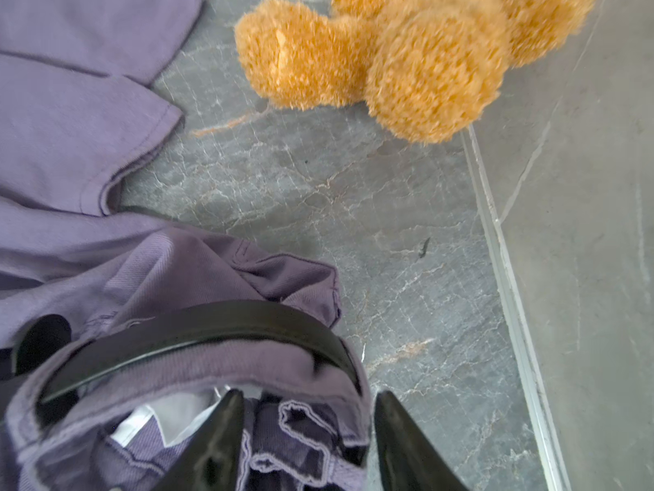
Need depth of the spot at <557, 264> from the camera. Report lengths in metres. Return JSON. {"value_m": 0.305}
Estimate the true distance between the spot at <462, 331> and the spot at <621, 404>. Report lengths in metres. Return JSON. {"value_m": 0.149}
How much extra distance from the camera does the spot at <172, 164> have compared with the spot at <402, 35>? Report lengths in metres. Return JSON. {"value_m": 0.096}
how far between the spot at <172, 164> and the spot at <402, 35>
Report lengths in metres. Return JSON. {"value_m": 0.205}
Say the depth of the spot at <462, 331>. Report lengths in metres. Return JSON. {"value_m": 0.268}
Range to the spot at <110, 190>? Report lengths in metres. Return JSON. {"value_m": 0.209}
depth of the spot at <209, 74>
Report lengths in metres. Return JSON. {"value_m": 0.269}
